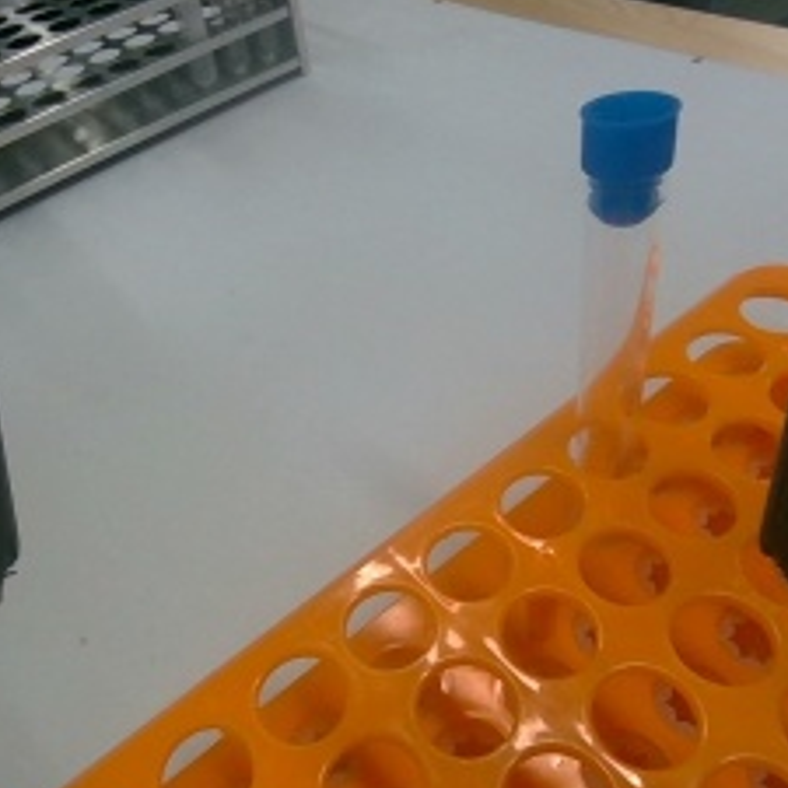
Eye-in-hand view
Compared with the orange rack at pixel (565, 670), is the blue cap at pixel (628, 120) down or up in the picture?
Up.
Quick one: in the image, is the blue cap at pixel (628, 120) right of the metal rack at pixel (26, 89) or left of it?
Right.
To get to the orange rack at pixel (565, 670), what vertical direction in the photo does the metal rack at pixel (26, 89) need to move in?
Down.
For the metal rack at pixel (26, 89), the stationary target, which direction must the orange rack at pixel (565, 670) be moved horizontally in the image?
Left.
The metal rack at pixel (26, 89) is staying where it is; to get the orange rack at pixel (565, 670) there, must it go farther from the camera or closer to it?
Farther.
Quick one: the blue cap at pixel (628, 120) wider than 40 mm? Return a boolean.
False
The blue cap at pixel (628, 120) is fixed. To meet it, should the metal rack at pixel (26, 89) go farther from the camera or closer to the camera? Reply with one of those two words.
Closer.
